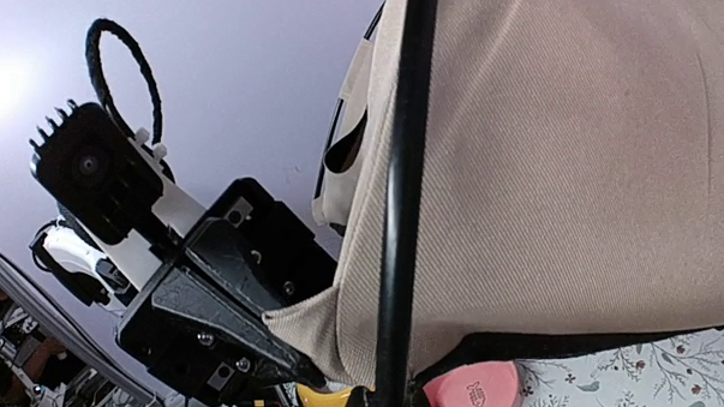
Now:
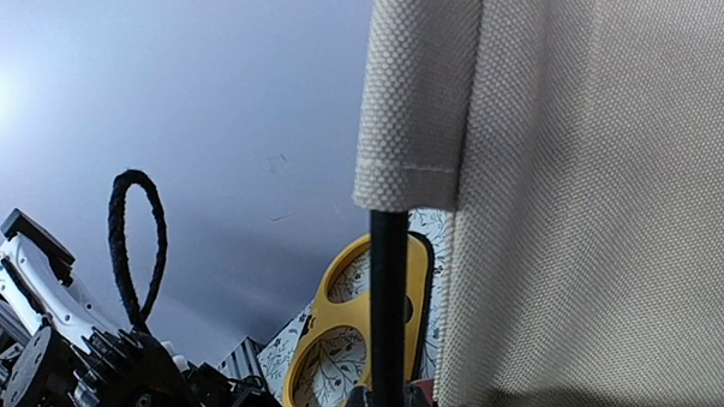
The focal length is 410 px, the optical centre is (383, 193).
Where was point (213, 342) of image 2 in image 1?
hidden
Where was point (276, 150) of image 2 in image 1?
[291, 162]
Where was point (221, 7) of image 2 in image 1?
[252, 30]
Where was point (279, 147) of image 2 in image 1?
[293, 159]
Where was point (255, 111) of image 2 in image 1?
[275, 126]
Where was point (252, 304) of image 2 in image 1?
hidden
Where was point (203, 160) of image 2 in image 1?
[226, 167]
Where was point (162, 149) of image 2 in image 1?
[190, 155]
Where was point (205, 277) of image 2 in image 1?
hidden
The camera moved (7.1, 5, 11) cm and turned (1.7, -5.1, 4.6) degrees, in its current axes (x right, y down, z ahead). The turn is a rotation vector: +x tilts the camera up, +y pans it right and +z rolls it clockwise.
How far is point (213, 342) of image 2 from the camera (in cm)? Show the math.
Same point in image 1: hidden, so can't triangulate
Estimated depth ≈ 70.5 cm
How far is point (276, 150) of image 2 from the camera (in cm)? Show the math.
Same point in image 1: (291, 162)
Lens distortion: small
Without the rotation = (291, 162) rotated by (-1.7, 5.1, -4.6) degrees = (327, 180)
Shift in x = 327 − 276 = 51 px
Pixels from centre = 327 − 383 = -56 px
Depth = (focal length × move right − pixels from centre × move ahead) / shift = (410 × 7.1 − (-56) × 11) / 51 = (2911 − (-616)) / 51 = 3527 / 51 = 69.2 cm
